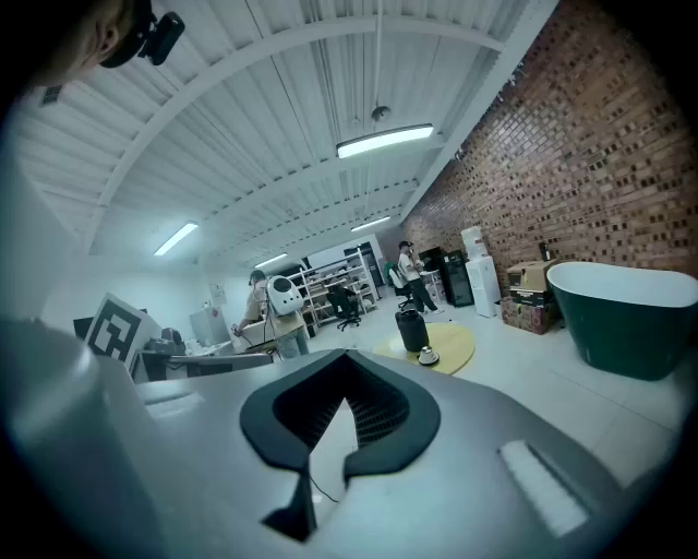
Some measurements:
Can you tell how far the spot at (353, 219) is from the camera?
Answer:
501 cm
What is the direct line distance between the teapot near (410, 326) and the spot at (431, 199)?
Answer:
338 cm
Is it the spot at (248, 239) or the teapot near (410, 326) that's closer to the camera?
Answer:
The teapot near (410, 326)
